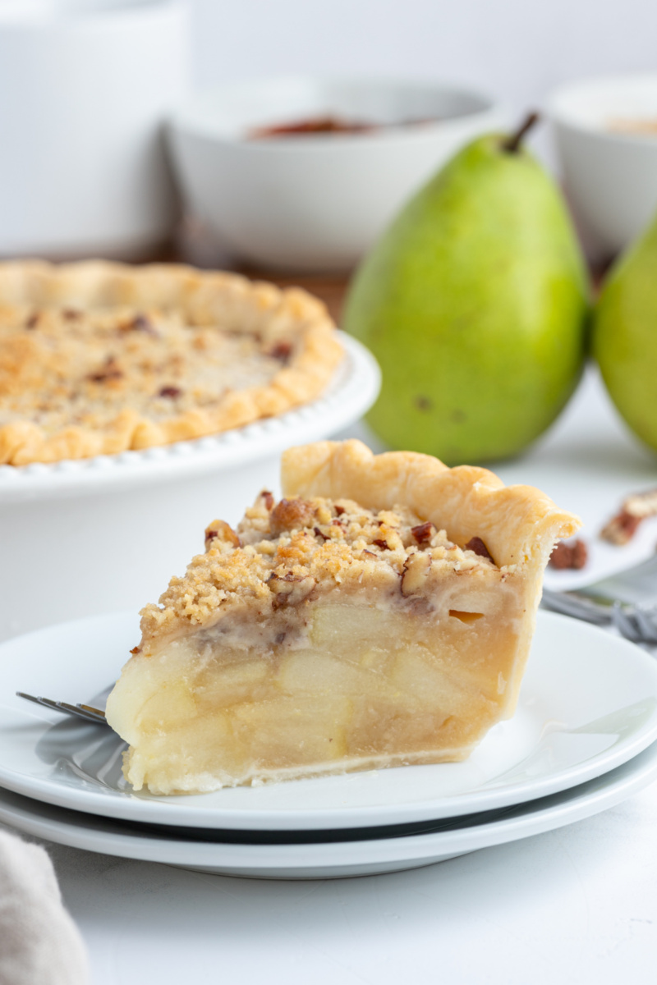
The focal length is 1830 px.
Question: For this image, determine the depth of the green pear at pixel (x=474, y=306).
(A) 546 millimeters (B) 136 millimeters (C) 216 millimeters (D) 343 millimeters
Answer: A

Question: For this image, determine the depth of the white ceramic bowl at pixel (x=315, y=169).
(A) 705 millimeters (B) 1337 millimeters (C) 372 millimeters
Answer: A

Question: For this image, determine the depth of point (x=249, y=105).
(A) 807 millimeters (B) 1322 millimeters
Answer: A

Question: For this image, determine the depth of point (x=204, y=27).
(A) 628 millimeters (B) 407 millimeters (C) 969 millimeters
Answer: C

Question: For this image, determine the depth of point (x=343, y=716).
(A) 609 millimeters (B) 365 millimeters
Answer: B

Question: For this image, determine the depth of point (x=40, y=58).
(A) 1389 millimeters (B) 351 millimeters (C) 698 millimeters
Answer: C

